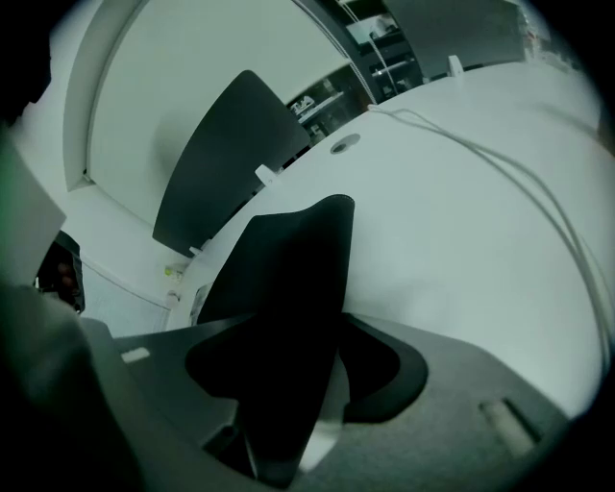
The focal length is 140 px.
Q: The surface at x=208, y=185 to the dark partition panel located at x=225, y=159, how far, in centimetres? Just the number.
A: 11.1
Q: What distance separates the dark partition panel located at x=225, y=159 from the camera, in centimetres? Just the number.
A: 33.2
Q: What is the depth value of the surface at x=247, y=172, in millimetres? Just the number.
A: 371
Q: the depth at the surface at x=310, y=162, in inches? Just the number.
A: 11.3
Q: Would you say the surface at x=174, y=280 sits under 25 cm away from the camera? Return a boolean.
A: False
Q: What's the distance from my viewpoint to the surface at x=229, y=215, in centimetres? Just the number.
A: 47.4
